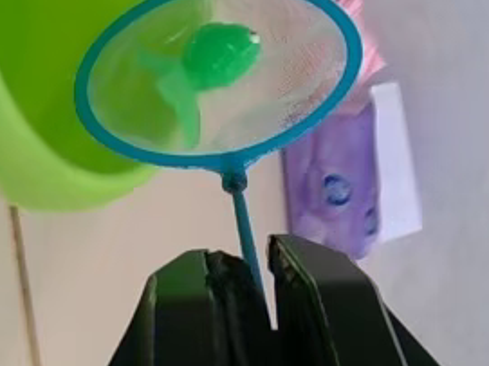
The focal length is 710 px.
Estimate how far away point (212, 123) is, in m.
0.17
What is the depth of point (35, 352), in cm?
30.0
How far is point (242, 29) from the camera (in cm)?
18.3
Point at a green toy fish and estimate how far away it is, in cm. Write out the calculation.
Pixel: (202, 54)
Endpoints: (166, 102), (257, 57)
Apparent size = √((257 − 166)² + (102 − 57)²) = 102 px
Physical size ≈ 2.6 cm
Depth = focal length × physical size / apparent size = 710 × 2.6 / 102 = 18.1 cm
